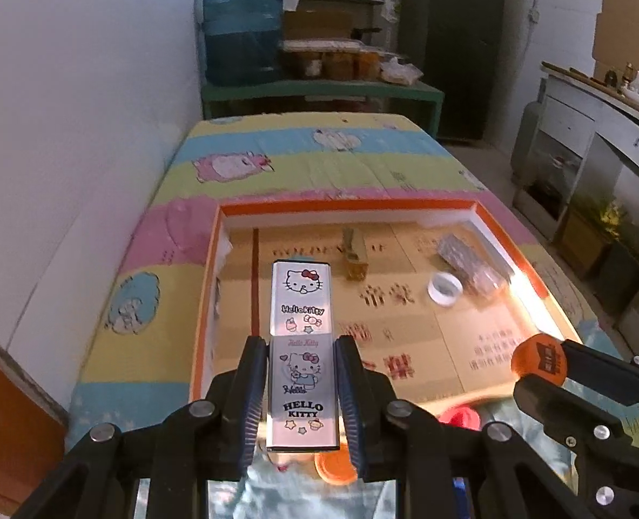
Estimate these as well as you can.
Q: Which is nearer to the camera, would you say: the spot at pixel (430, 105) or the spot at pixel (341, 239)?
A: the spot at pixel (341, 239)
Q: Which is nearer to the camera, would you say: the spot at pixel (166, 227) or the spot at pixel (214, 142)?
A: the spot at pixel (166, 227)
Q: Which is nearer to the camera, would you say: the spot at pixel (467, 209) or the spot at pixel (563, 265)?
A: the spot at pixel (467, 209)
Q: Distance from the spot at pixel (563, 265) to the spot at pixel (467, 209) in mm?
A: 1151 mm
Q: What depth does the camera see the spot at pixel (571, 367) at in mm?
A: 121 mm
Q: Q: distance between the spot at pixel (214, 142) and the spot at pixel (571, 367) in mm?
A: 592 mm
